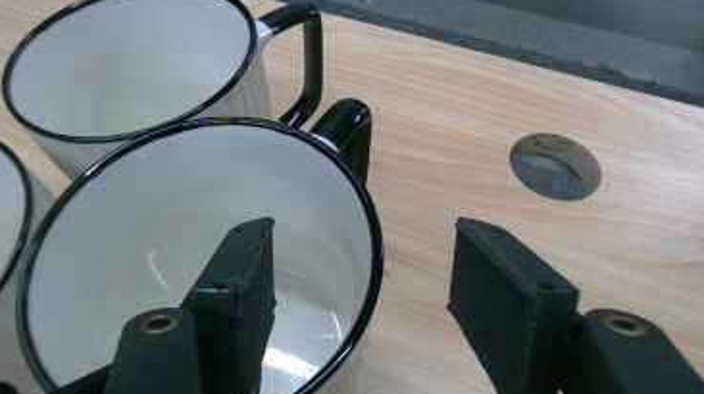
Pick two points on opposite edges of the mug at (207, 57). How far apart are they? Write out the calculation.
Real size ≈ 12.5 cm
Endpoints: (7, 104), (320, 32)
Size in the image = √((320 − 7)² + (104 − 32)²) = 321 px
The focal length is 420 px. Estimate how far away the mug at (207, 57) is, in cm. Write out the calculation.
Distance from the camera = focal length × real size / size in the image = 420 × 12.5 / 321 = 16.4 cm
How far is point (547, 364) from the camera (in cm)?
7.1
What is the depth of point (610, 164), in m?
0.236
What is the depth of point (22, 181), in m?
0.114
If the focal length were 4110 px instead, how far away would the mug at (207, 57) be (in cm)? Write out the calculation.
Distance from the camera = focal length × real size / size in the image = 4110 × 12.5 / 321 = 160.0 cm
